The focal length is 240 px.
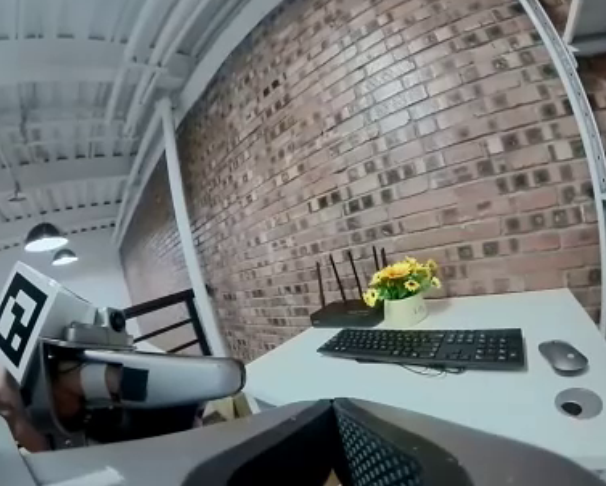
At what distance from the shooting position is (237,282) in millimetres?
1607

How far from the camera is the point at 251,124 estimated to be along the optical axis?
1308 millimetres

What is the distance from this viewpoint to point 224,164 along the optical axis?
153.7 centimetres

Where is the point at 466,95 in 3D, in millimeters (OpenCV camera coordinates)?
(484, -473, 603)

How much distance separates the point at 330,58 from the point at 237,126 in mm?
696

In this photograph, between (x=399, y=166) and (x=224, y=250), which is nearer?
(x=399, y=166)

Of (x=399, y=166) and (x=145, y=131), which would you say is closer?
(x=399, y=166)

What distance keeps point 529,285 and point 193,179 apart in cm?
213.3

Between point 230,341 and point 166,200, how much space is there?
1.55m

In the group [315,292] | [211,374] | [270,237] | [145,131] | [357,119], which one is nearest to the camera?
[211,374]

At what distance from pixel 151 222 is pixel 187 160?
1.35 m

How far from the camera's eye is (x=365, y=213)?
0.90 metres

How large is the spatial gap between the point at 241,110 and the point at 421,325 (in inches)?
56.70

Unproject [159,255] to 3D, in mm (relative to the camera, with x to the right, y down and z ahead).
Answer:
(-1716, 107, 2738)

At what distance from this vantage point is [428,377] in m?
0.34

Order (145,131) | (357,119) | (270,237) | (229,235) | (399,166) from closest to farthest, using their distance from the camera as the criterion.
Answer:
(399,166), (357,119), (270,237), (229,235), (145,131)

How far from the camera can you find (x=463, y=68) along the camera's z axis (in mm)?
592

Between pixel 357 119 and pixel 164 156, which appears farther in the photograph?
pixel 164 156

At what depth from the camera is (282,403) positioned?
0.41 metres

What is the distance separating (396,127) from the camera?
2.559ft

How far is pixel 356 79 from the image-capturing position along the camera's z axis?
85.7cm

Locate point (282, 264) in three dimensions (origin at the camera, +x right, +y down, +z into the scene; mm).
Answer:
(-111, 112, 1268)

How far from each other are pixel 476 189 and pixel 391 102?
16.59 inches
